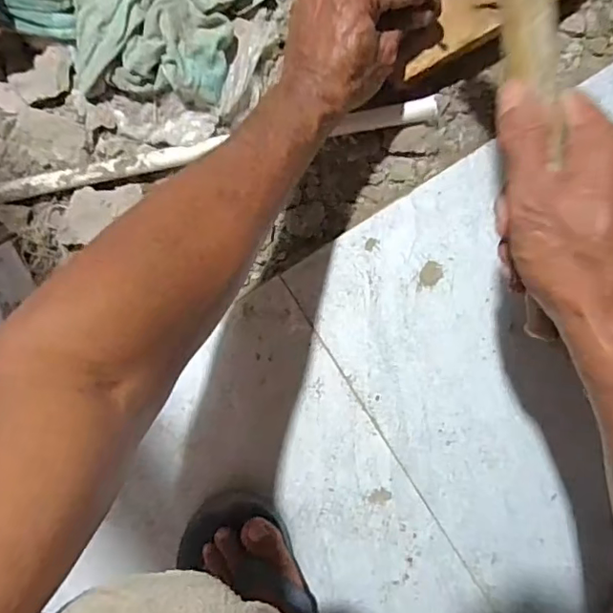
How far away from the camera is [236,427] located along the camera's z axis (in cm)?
50.7

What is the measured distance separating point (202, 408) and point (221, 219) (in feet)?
0.84

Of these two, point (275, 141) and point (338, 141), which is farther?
point (338, 141)

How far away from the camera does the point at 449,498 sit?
1.638 feet

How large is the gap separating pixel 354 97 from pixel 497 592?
0.46 meters

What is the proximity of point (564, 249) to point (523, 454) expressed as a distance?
304 millimetres

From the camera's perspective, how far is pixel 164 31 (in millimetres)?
462

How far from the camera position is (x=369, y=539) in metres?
0.51

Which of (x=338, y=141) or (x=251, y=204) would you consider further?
(x=338, y=141)

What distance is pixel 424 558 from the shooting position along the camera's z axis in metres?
0.51

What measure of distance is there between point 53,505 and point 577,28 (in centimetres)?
54.8

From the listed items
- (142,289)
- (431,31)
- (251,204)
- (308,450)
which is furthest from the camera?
(308,450)

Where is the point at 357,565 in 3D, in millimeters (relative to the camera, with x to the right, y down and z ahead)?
(49, 248, 509)

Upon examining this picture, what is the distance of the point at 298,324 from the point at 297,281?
39 millimetres

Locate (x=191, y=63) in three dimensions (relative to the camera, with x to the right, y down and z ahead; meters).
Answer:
(-0.095, -0.203, 0.472)

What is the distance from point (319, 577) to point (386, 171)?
38.9cm

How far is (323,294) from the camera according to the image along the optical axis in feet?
1.61

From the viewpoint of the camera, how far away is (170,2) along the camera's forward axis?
0.46 metres

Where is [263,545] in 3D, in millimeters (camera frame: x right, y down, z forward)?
(-38, 214, 482)

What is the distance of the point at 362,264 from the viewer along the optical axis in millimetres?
486

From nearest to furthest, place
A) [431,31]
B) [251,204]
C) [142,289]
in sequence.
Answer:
[142,289] → [251,204] → [431,31]

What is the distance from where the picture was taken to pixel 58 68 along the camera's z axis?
525 mm

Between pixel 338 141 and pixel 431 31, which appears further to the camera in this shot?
pixel 338 141
